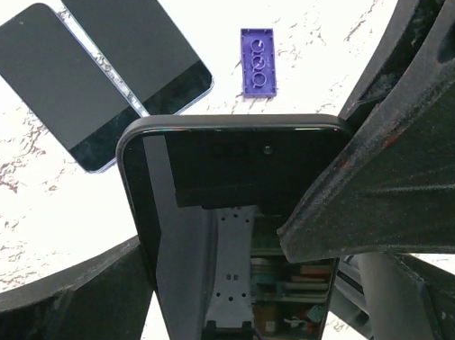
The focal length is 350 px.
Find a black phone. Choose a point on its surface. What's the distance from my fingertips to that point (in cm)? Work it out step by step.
Where the fingertips would meet: at (258, 238), depth: about 14.9 cm
Black phone: at (33, 52), depth: about 30.4 cm
Ahead = object depth - fingertip depth = 30.4 - 14.9 = 15.5 cm
Right of the fingertips: about -20.2 cm
Down from the fingertips: about -14.2 cm
Straight-line distance = sqrt(ahead^2 + right^2 + down^2) = sqrt(15.5^2 + (-20.2)^2 + (-14.2)^2) = 29.2 cm
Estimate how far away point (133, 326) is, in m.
0.120
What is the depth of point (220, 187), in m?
0.107
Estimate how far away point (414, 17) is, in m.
0.090
